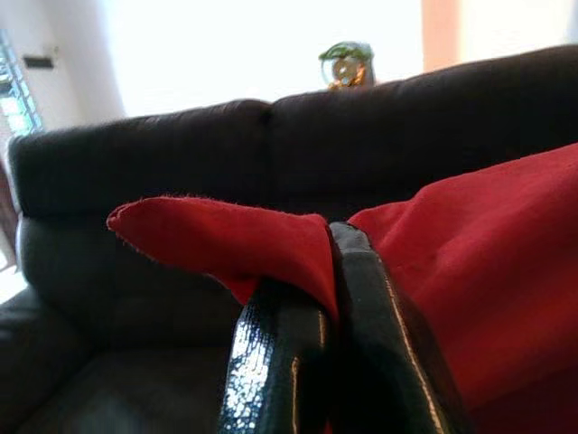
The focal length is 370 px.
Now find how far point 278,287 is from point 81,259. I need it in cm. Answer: Around 93.2 cm.
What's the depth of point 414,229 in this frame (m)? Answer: It's roughly 0.104 m from the lens.
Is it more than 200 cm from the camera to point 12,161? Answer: No.
